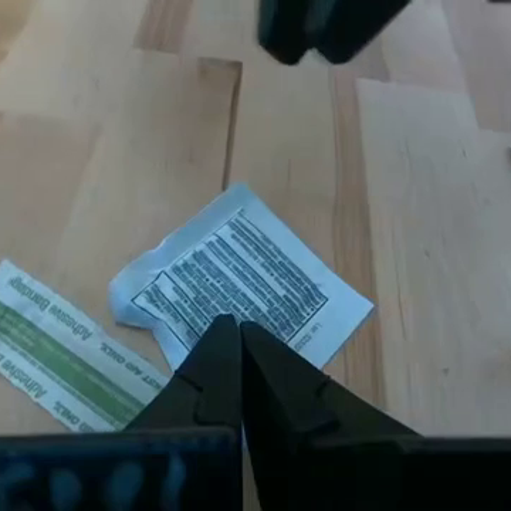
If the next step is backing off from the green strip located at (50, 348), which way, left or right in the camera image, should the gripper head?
right

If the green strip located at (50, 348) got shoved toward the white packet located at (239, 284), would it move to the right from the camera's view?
yes

